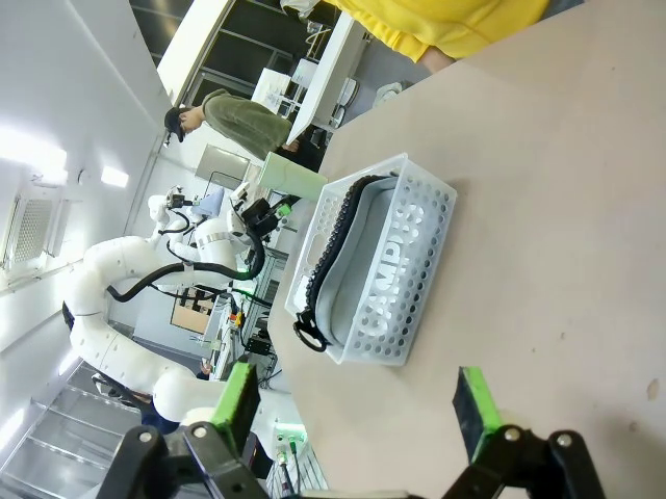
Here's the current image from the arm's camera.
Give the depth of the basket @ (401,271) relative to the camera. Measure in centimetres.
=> 36.7cm
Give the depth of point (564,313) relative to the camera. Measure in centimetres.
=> 21.5cm
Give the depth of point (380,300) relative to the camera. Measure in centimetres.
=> 36.4cm
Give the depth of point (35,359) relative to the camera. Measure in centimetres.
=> 273.3cm
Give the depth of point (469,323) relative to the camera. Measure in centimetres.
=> 30.3cm
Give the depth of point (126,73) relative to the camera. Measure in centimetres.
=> 291.0cm
